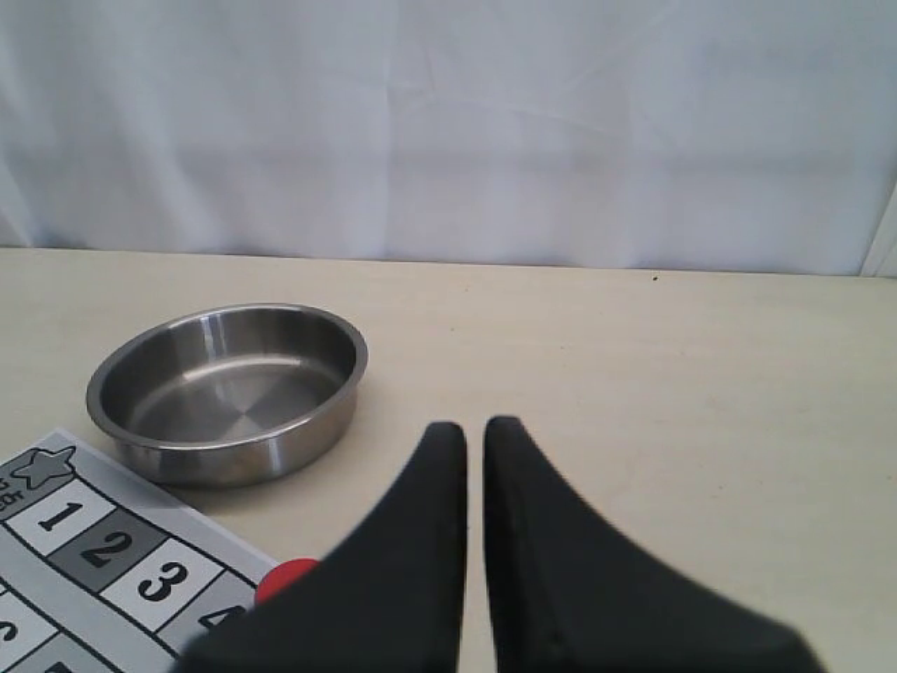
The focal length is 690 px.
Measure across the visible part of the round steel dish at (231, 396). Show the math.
Actual span ≈ 16.7 cm
Edge pixels: (87, 395), (355, 395)
Apparent span = 355 − 87 = 268 px
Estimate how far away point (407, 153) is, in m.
0.684
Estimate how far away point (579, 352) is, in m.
0.569
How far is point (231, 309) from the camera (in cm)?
53.5
